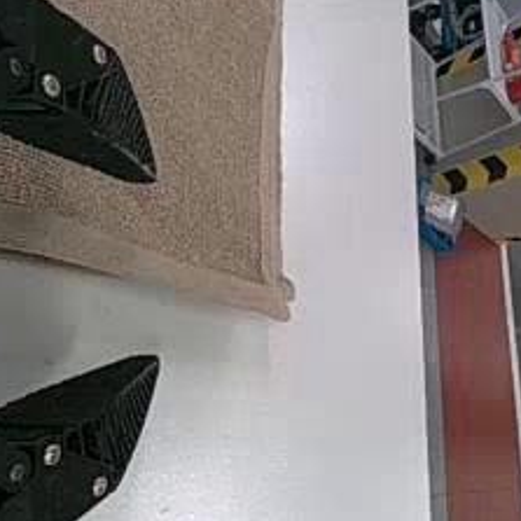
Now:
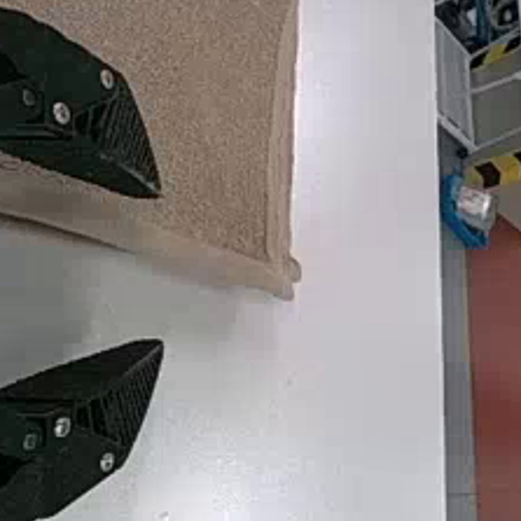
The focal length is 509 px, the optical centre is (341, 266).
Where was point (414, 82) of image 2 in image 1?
[392, 89]
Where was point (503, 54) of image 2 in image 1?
[468, 64]
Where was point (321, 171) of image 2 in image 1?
[306, 174]
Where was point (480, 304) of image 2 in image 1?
[448, 308]
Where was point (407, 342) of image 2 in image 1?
[390, 340]
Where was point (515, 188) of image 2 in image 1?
[481, 193]
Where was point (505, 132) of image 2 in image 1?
[471, 139]
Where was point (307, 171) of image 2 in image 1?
[293, 174]
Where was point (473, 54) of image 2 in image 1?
[439, 63]
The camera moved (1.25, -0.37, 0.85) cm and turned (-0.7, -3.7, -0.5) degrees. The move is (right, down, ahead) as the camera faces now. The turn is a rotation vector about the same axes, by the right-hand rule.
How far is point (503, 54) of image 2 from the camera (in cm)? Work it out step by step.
In image 1: (468, 64)
Lens distortion: small
Corrected for the turn = (468, 64) rotated by (0.7, 3.7, 0.5) degrees = (506, 54)
Disparity in x = 506 - 503 = 3 px, too small to triangulate
Estimated depth ≈ 241.5 cm
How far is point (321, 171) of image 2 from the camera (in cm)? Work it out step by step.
In image 1: (306, 174)
Lens distortion: small
Corrected for the turn = (306, 174) rotated by (0.7, 3.7, 0.5) degrees = (340, 168)
Disparity in x = 340 - 321 = 19 px
Pixels from centre = 340 - 341 = -1 px
Depth = (focal length * move right - pixels from centre * move ahead) / disparity = (509 * 1.25 - (-1) * 0.85) / 19 = (636.25 - (-0.85)) / 19 = 637.1 / 19 = 33.5 cm
